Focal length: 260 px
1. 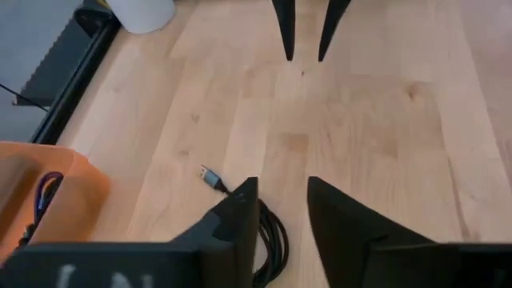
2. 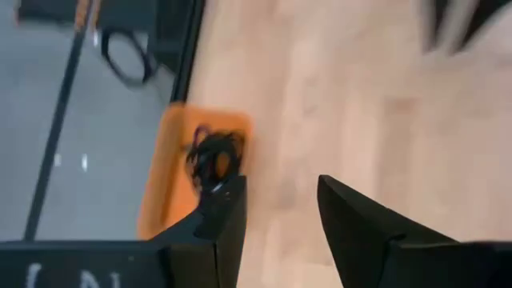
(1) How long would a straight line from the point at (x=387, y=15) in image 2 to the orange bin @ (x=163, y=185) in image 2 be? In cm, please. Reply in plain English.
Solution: The distance is about 41.3 cm.
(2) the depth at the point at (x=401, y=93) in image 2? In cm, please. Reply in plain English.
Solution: The depth is 36.7 cm.
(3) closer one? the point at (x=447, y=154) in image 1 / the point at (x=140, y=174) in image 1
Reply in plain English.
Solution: Going with the point at (x=447, y=154) in image 1.
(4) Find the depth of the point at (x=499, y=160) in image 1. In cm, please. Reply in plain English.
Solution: 25.6 cm from the camera.
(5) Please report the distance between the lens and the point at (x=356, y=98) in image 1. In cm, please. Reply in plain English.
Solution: Looks like 31.6 cm.
